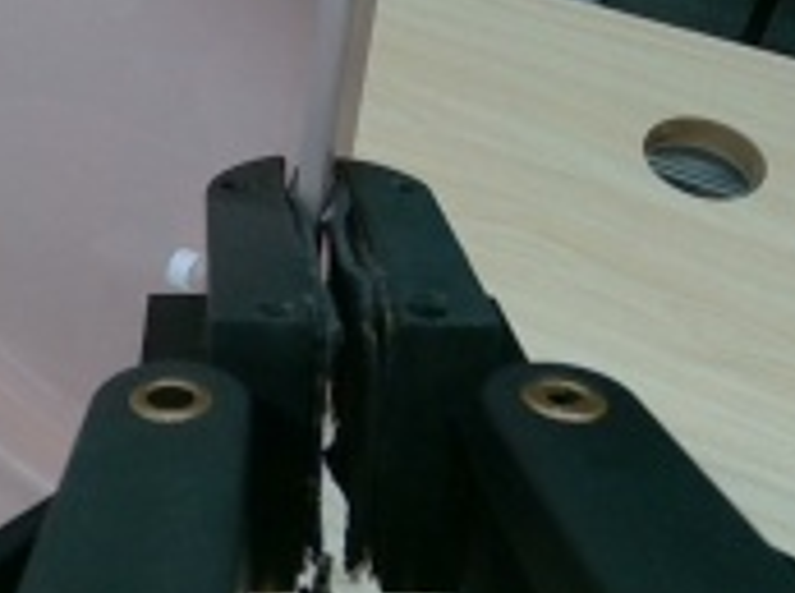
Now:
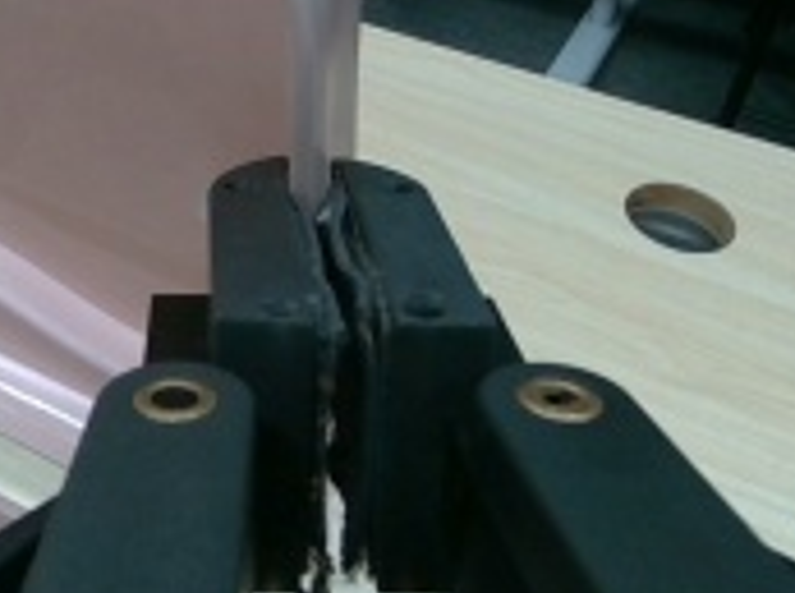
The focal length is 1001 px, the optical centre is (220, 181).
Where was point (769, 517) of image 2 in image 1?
[787, 508]
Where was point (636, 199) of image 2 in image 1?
[657, 136]
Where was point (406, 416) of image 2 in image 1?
on the gripper
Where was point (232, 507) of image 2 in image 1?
on the gripper
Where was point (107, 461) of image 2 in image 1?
on the gripper
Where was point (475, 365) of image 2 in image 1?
on the gripper
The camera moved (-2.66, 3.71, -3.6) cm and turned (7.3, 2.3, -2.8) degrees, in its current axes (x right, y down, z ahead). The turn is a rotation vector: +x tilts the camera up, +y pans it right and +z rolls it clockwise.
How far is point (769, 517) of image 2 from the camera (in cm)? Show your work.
In image 1: (787, 508)
Lens distortion: small
With the camera's turn undone = (787, 508) rotated by (-7.3, -2.3, 2.8) degrees = (743, 675)
Shift in y = 675 - 517 = 158 px
Pixels from centre = 675 - 181 = 494 px
Depth = (focal length · move down - pixels from centre · move ahead) / shift = (1001 · 3.71 - 494 · (-3.6)) / 158 = (3713.71 - (-1778.4)) / 158 = 5492.11 / 158 = 34.8 cm
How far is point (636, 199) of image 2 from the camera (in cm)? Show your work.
In image 1: (657, 136)
Lens distortion: small
With the camera's turn undone = (657, 136) rotated by (-7.3, -2.3, 2.8) degrees = (610, 284)
Shift in y = 284 - 199 = 85 px
Pixels from centre = 284 - 181 = 103 px
Depth = (focal length · move down - pixels from centre · move ahead) / shift = (1001 · 3.71 - 103 · (-3.6)) / 85 = (3713.71 - (-370.8)) / 85 = 4084.51 / 85 = 48.1 cm
